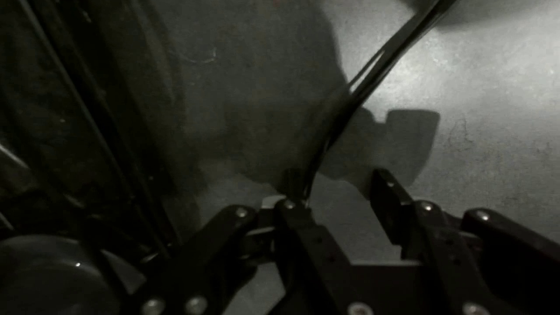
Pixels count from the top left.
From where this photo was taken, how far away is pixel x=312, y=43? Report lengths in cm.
14.5 cm
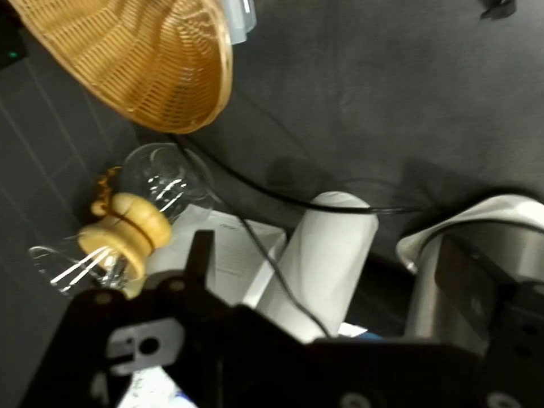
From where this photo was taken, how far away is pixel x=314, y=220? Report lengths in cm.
49.0 cm
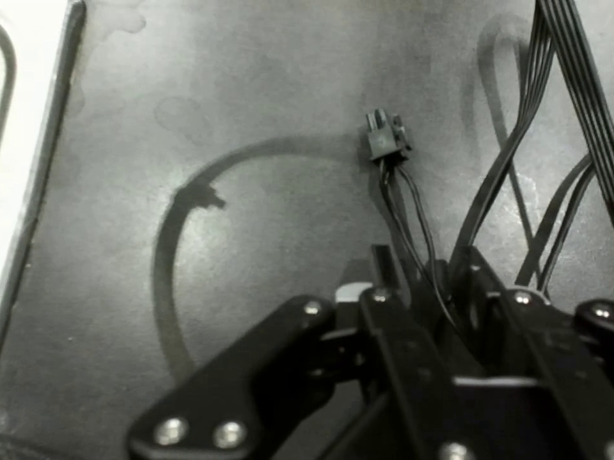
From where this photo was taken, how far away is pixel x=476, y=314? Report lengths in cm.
14.8 cm
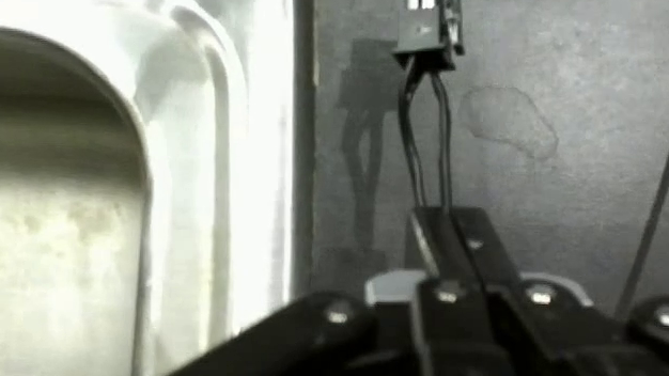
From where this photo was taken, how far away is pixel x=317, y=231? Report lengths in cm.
22.3 cm
